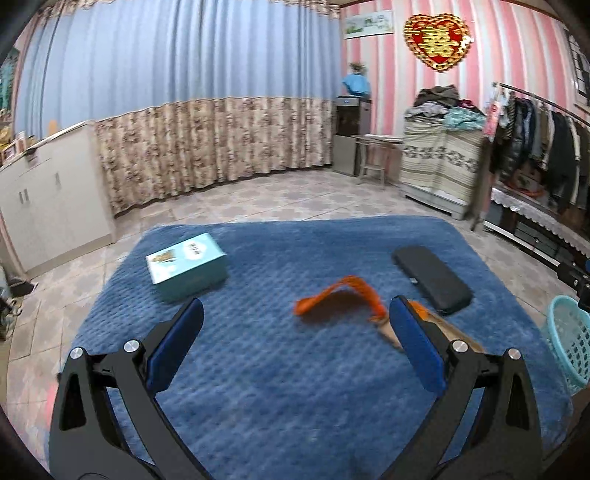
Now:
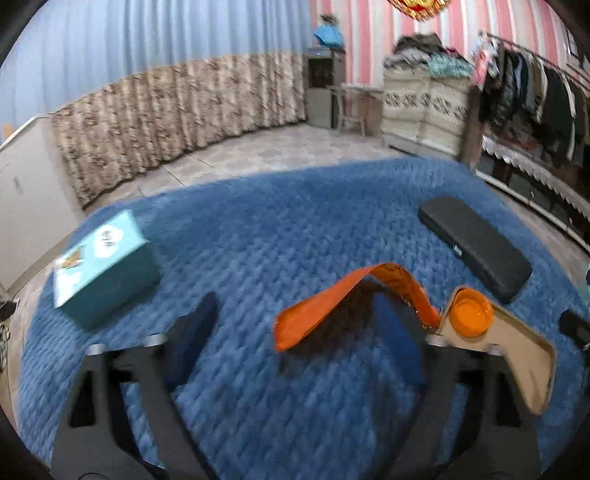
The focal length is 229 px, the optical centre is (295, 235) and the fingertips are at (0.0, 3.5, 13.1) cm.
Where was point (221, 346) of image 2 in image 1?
[263, 315]
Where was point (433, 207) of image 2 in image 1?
[403, 252]
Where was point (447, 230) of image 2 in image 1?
[409, 268]
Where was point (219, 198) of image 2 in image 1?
[262, 235]
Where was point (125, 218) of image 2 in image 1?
[206, 238]
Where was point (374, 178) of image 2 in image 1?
[368, 231]
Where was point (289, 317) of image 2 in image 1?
[302, 302]
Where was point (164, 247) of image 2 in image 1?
[228, 260]
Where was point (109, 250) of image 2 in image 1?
[197, 255]
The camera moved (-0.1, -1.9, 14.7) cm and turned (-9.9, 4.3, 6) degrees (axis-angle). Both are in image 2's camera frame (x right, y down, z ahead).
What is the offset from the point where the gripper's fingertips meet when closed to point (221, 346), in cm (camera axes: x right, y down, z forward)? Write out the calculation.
Match in image 1: (263, 315)
Lens distortion: too large to triangulate
Depth ≈ 13.9 cm
Right of the camera ≈ -5.1 cm
Down from the camera ≈ 7.7 cm
Offset = (right, down, depth) - fingertips = (-5.1, 7.7, 13.9) - (0.0, 3.5, 13.1) = (-5.1, 4.2, 0.8) cm
Between the fingers? no
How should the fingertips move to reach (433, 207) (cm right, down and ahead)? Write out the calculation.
Match in image 1: (403, 252)
Lens distortion: too large to triangulate
Depth ≈ 23.0 cm
Right of the camera ≈ 16.2 cm
Down from the camera ≈ -3.2 cm
Offset = (right, down, depth) - fingertips = (16.2, -3.2, 23.0) - (0.0, 3.5, 13.1) = (16.2, -6.7, 9.9) cm
Between the fingers? no
